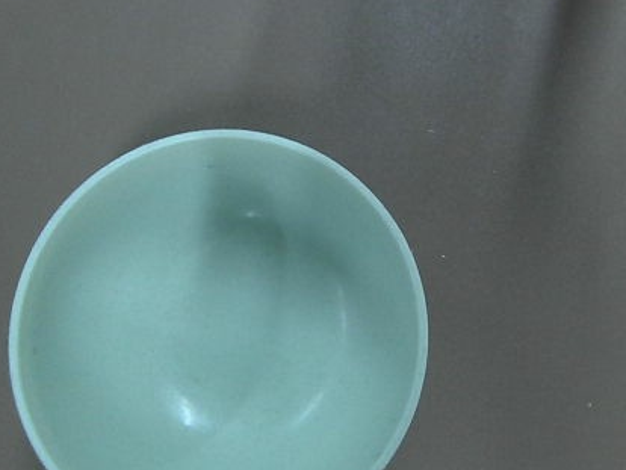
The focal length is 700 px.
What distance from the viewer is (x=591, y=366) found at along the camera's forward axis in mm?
279

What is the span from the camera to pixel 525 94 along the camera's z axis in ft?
0.95

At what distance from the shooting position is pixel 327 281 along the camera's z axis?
0.28 m

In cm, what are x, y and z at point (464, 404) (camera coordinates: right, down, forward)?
(6.0, 6.7, 28.0)

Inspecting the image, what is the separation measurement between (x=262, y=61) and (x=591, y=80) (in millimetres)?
141

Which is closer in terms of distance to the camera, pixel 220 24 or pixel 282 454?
pixel 282 454

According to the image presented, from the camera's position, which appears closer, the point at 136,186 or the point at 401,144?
the point at 136,186

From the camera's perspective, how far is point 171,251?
27.9 centimetres

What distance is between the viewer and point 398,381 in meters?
0.24

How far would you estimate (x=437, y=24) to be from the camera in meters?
0.29

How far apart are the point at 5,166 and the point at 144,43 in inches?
3.02

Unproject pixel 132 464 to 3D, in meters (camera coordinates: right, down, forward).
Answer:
(-0.063, 0.081, 0.256)

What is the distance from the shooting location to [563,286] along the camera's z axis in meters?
0.28

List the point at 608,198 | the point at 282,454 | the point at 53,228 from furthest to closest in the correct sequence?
1. the point at 608,198
2. the point at 282,454
3. the point at 53,228

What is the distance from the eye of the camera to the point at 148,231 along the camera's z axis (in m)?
0.27

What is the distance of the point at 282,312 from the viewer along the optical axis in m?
0.28

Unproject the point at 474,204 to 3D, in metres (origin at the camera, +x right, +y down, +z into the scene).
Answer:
(0.067, -0.013, 0.287)

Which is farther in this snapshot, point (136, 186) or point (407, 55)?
point (407, 55)

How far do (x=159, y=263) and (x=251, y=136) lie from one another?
0.233 feet

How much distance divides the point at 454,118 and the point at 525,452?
0.451 feet

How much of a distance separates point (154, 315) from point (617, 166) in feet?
0.65

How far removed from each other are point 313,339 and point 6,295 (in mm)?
124

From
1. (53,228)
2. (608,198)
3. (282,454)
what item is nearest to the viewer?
(53,228)
